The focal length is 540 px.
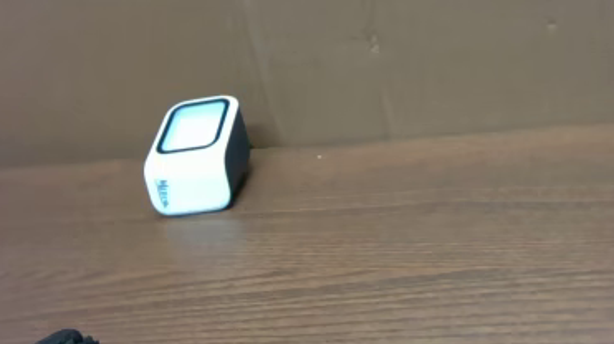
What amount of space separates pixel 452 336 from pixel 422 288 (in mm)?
54

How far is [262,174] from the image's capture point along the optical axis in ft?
2.120

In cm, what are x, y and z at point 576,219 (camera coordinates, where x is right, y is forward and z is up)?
(22.2, 41.8, -3.9)

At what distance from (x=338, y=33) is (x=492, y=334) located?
39.9cm

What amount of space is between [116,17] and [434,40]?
1.335ft

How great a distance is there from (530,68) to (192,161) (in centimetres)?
37.6

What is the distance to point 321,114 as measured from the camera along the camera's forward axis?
0.680 m

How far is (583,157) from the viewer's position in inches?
19.83

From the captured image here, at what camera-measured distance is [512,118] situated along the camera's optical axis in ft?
1.959

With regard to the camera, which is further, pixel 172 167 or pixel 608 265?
pixel 172 167

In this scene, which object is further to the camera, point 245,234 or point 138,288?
point 245,234

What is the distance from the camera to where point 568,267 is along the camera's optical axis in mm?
369

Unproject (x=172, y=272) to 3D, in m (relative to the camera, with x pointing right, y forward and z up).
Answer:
(-0.117, 0.496, -0.089)

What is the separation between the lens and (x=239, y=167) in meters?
0.617

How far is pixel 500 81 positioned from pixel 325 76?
20.8cm

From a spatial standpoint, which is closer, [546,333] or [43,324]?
[546,333]

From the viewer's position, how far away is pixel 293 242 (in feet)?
1.616

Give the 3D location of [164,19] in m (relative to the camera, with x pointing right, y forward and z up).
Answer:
(-0.174, 0.691, 0.191)

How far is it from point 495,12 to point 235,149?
318 mm

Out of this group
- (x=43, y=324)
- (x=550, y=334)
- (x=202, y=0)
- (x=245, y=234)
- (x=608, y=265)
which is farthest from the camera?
(x=202, y=0)

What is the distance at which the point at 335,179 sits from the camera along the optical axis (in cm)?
59.1

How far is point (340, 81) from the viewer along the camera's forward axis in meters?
0.648

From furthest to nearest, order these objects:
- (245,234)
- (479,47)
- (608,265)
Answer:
(479,47) > (245,234) > (608,265)
